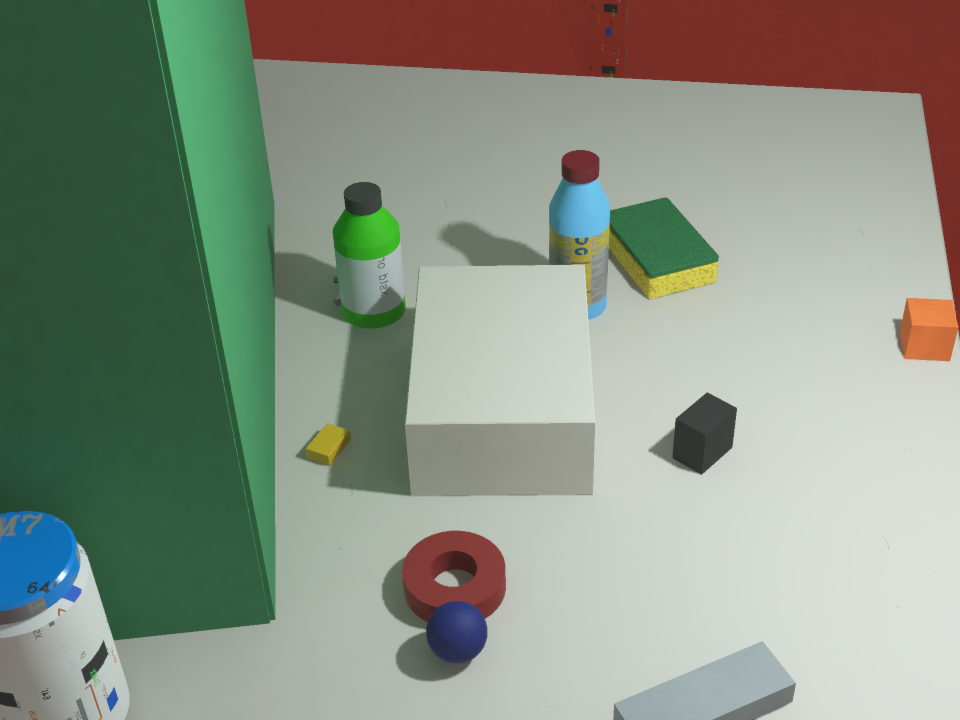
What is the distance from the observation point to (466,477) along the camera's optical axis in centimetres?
100.3

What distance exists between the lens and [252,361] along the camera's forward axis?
94.5 cm

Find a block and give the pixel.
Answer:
(928,329)

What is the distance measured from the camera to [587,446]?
0.981m

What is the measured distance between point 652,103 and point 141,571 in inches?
31.45

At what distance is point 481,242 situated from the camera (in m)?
1.263

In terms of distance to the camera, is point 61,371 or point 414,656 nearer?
point 61,371

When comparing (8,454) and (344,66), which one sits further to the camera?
(344,66)

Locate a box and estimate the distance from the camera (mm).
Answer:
(501, 382), 1001 mm

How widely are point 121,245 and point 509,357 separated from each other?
368 millimetres

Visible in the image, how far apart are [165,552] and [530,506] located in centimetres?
26.9

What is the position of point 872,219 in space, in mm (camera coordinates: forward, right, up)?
(1272, 361, 129)

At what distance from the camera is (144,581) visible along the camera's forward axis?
35.00 inches

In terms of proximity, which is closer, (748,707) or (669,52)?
(748,707)

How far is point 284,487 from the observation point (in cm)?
102.7

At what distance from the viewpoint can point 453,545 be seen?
95.2 centimetres

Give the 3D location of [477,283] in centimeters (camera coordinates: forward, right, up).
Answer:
(109.4, -0.2, 6.0)

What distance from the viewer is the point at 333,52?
300.7 centimetres

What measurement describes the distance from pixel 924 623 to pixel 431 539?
33.3 cm
